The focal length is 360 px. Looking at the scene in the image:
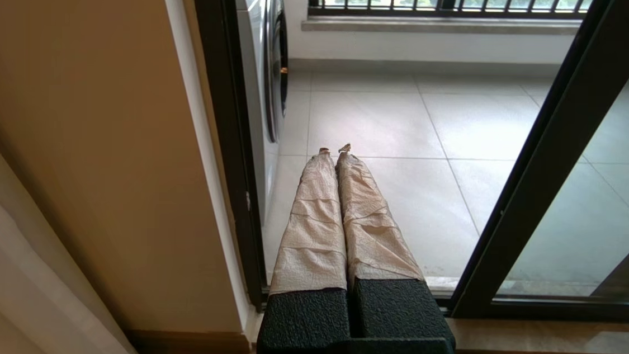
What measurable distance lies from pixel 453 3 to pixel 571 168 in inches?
67.41

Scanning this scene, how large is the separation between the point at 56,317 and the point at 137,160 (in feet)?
0.968

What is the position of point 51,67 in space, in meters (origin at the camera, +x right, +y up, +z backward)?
(-0.312, 0.129, -0.417)

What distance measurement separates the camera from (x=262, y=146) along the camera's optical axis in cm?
100.9

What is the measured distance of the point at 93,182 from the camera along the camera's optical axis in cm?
53.1

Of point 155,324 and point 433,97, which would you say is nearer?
point 155,324

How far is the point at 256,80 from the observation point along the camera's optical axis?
869 mm

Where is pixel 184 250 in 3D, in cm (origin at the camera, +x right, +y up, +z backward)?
(-23.2, -13.1, -63.8)

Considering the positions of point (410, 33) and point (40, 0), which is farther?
point (410, 33)

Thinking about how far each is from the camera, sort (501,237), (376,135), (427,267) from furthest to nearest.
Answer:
(376,135) → (427,267) → (501,237)

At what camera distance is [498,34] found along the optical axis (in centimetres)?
203.4

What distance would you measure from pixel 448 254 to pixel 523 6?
1.621 meters

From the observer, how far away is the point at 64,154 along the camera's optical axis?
1.635ft

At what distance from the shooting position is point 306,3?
79.36 inches

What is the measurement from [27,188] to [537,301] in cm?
115.2

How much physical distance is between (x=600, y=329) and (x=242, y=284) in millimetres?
936

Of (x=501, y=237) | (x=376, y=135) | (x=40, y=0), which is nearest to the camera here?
(x=40, y=0)

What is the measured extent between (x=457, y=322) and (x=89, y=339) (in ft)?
2.844

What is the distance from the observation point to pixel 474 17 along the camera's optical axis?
2063 millimetres

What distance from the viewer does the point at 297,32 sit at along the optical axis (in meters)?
2.114

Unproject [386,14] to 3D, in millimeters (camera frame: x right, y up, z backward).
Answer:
(413, 932, -2113)

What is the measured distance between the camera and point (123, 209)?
0.569 meters

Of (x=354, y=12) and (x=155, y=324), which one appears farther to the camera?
(x=354, y=12)
